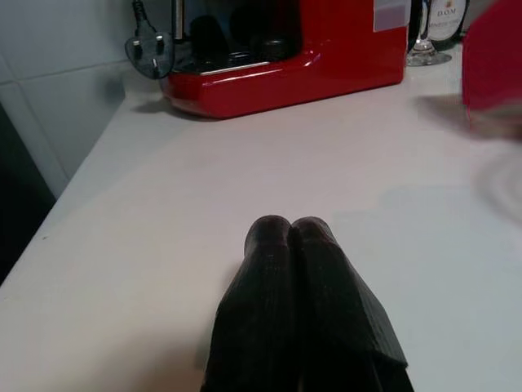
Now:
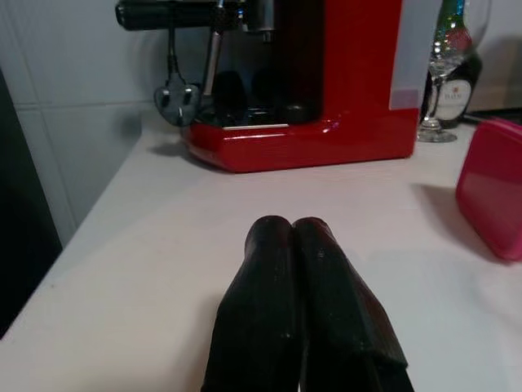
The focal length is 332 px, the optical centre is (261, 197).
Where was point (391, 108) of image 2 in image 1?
[375, 30]
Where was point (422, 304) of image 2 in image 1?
[408, 216]
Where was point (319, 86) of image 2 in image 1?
[297, 16]
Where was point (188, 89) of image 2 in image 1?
[159, 36]
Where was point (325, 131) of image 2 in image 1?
[307, 64]
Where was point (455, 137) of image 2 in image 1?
[450, 57]
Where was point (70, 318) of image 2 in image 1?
[62, 269]
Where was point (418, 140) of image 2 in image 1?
[410, 64]
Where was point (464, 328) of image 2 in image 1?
[450, 233]
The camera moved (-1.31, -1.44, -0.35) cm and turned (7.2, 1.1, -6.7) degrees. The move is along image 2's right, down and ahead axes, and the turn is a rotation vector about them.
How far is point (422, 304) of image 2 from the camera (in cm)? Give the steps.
Same point in image 1: (408, 216)
Lens distortion: small
Corrected for the turn = (408, 216) rotated by (-7.2, -1.1, 6.7) degrees = (397, 275)
Parallax in y = 275 - 304 = -29 px
Pixels from centre = 275 - 197 = 78 px
Depth = (focal length * move down - pixels from centre * move ahead) / parallax = (332 * (-1.44) - 78 * (-0.35)) / (-29) = (-478.08 - (-27.3)) / (-29) = -450.78 / (-29) = 15.5 cm
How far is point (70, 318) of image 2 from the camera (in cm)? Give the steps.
Same point in image 1: (62, 269)
Lens distortion: small
Corrected for the turn = (62, 269) rotated by (-7.2, -1.1, 6.7) degrees = (37, 290)
Parallax in x = 37 - 70 = -33 px
Pixels from centre = 37 - 261 = -224 px
Depth = (focal length * move right - pixels from centre * move ahead) / parallax = (332 * (-1.31) - (-224) * (-0.35)) / (-33) = (-434.92 - 78.4) / (-33) = -513.32 / (-33) = 15.6 cm
